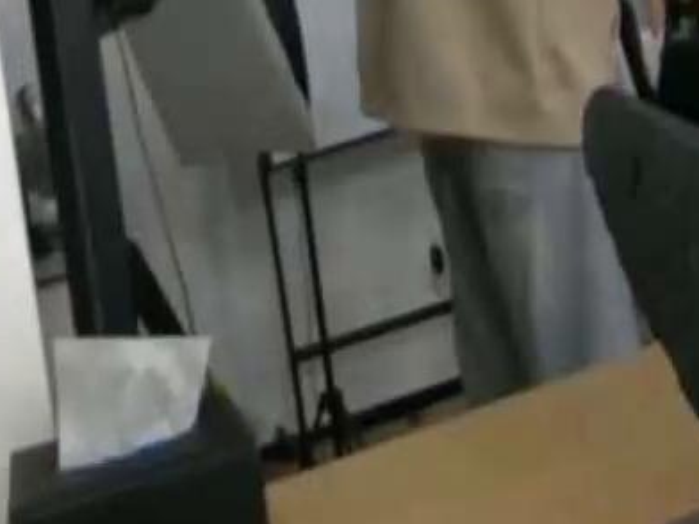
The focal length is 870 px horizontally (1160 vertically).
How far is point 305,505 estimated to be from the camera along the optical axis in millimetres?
836

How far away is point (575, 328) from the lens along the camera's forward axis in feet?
4.64

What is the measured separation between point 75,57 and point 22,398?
0.983 ft

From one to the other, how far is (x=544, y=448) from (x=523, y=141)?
1.889 feet

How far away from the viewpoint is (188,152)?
2133 millimetres

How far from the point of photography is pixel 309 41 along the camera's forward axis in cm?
287.1

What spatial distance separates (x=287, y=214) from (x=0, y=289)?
222.2 centimetres

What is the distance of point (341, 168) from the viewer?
302.0 centimetres

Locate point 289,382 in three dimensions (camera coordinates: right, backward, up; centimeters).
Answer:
(-22.0, -308.7, -30.8)

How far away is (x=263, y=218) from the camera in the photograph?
300.4 cm

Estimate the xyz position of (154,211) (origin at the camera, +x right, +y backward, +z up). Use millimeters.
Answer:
(-657, -2858, 127)

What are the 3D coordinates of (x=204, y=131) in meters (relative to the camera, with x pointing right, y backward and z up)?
(-0.353, -2.065, 0.238)

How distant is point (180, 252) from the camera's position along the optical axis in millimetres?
2922

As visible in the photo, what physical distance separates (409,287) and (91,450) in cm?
247.7

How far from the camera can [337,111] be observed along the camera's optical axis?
2.93 m

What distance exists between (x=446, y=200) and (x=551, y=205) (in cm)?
19.9

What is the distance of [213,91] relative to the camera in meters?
1.97

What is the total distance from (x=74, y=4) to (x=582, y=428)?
61.2cm
